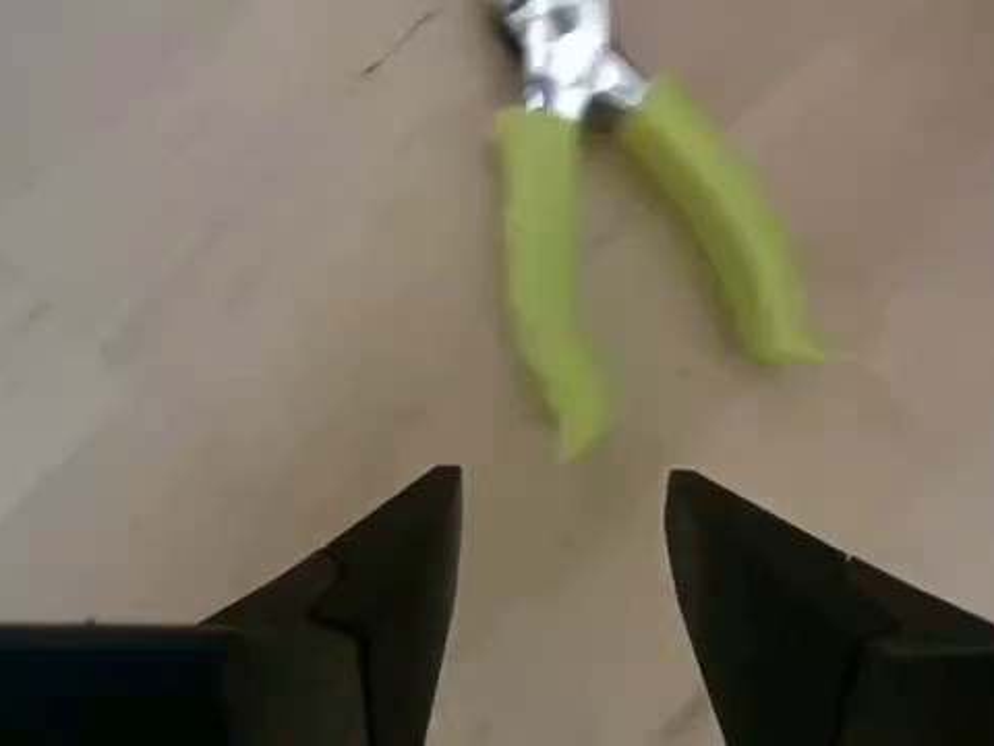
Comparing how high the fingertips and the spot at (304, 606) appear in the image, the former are higher.
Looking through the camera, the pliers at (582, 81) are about 15 centimeters away.
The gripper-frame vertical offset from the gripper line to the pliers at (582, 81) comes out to 7 centimeters up.
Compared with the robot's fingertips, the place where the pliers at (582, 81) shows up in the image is higher.
